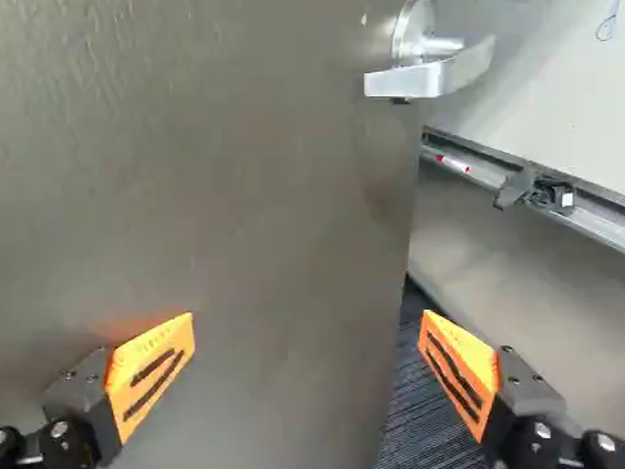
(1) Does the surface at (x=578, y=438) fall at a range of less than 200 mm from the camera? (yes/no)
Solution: yes
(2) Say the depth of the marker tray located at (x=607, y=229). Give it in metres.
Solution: approximately 0.586 m
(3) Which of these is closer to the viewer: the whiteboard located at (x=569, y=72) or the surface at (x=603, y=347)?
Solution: the whiteboard located at (x=569, y=72)
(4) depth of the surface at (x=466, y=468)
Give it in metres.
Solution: approximately 0.828 m
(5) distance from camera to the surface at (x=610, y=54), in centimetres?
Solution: approximately 54.5 cm
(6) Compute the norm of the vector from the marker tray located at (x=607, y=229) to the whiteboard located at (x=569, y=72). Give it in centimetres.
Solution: approximately 30.8 cm
